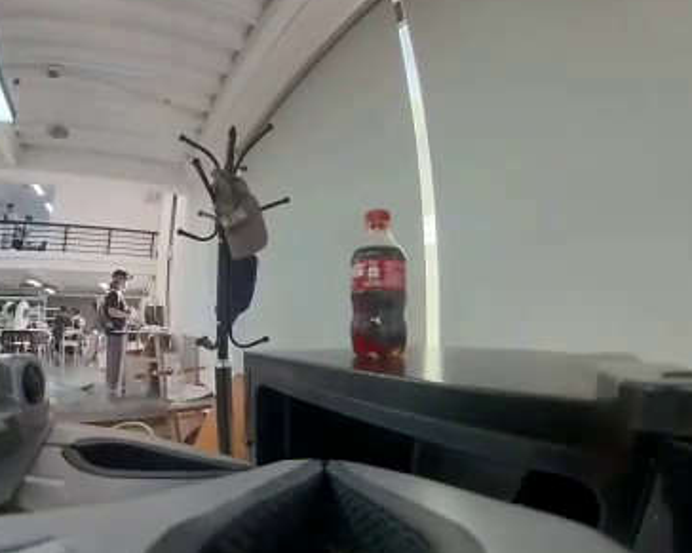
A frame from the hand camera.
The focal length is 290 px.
The bottle at (377, 286) has a depth from the camera of 29 centimetres.
Seen from the camera, of pixel (478, 255) and pixel (354, 227) the further one is pixel (354, 227).
In camera coordinates, pixel (257, 403) has a depth of 30 centimetres.
Out of pixel (267, 54) and pixel (153, 154), closest to the camera is pixel (267, 54).
Pixel (88, 257) sits 562 centimetres from the camera.
From the lens, pixel (286, 246) is about 151 centimetres away.
